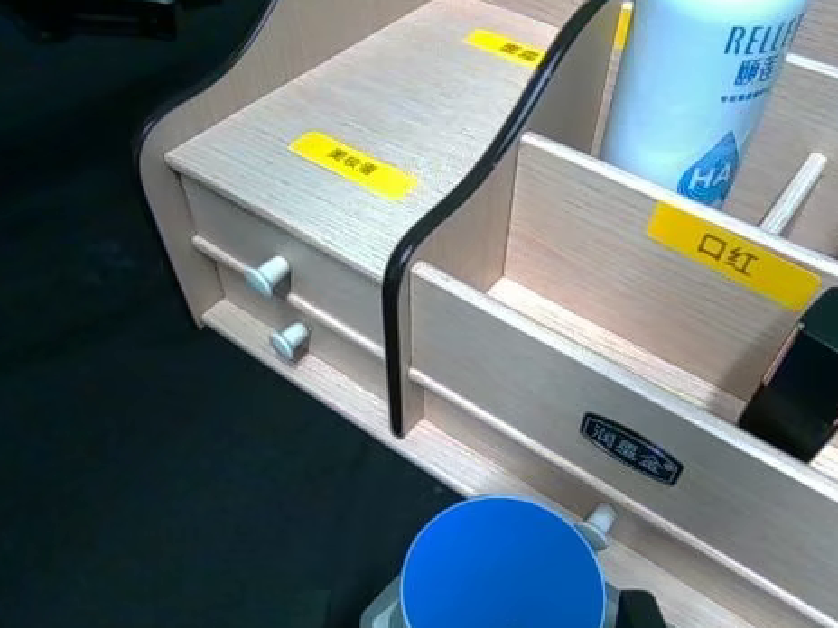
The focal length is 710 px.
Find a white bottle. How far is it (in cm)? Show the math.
Pixel: (708, 64)
Edges: (631, 27), (771, 85)
Apparent size = √((771 − 631)² + (85 − 27)²) = 152 px
Physical size ≈ 4.1 cm
Distance = focal length × physical size / apparent size = 710 × 4.1 / 152 = 19.2 cm
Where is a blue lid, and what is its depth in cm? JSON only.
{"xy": [501, 614], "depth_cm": 19.2}
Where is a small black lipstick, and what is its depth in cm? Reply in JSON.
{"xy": [824, 376], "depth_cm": 15.4}
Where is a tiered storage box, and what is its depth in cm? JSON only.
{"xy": [412, 101], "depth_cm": 27.4}
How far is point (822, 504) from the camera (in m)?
0.165
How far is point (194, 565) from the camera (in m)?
0.244
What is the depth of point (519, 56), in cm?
29.7
